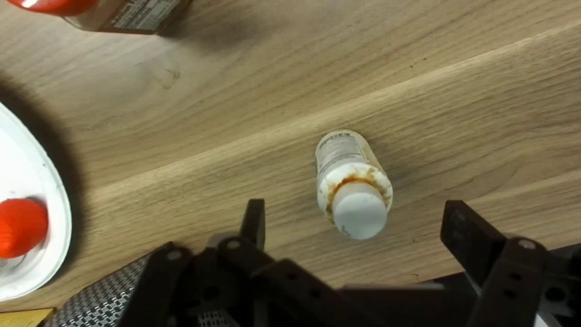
I'd like to know the width of the bottle seen at (354,184). Measure in millimetres.

40

How far back from the lens is the white plate in millimetres?

273

What's the distance from my viewpoint to the bottle seen at (354,184) in millimetres?

169

